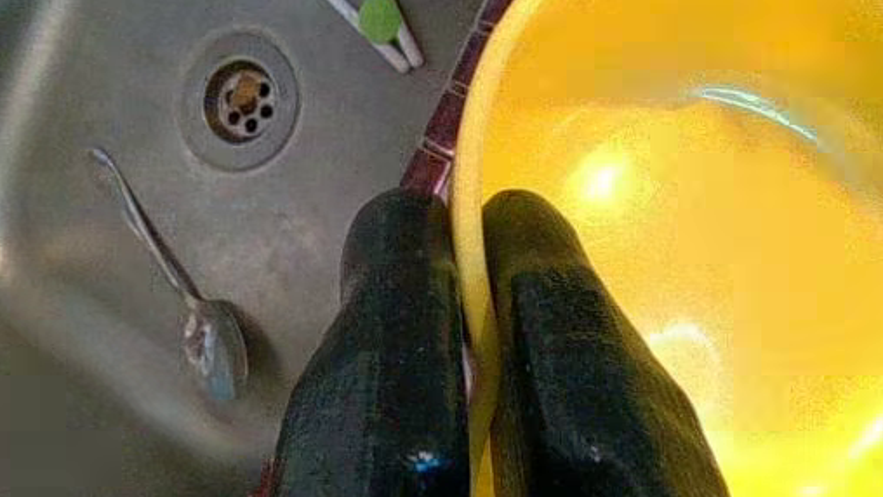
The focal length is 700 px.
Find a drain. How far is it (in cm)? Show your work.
Location: (239, 106)
Edge pixels: (239, 32), (239, 169)
Size in the image = 169 − 32 = 137 px
True size ≈ 8.3 cm
Distance from the camera = focal length × true size / size in the image = 700 × 8.3 / 137 = 42.4 cm
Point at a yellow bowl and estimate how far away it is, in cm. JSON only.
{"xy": [718, 77], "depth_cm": 13.0}
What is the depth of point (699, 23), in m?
0.12
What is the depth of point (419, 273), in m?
0.07
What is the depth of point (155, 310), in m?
0.43
